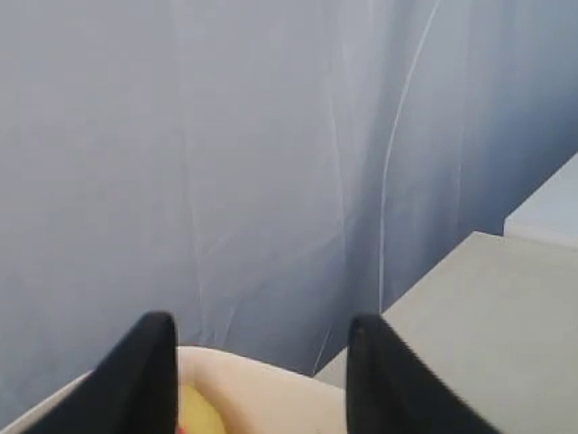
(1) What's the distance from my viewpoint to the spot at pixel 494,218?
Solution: 110.1 cm
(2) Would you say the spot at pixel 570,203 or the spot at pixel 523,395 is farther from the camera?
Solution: the spot at pixel 570,203
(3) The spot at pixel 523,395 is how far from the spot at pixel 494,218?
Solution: 60.5 cm
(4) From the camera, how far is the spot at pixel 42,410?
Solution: 31.1 cm
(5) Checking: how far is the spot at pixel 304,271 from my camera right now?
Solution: 71.4 cm
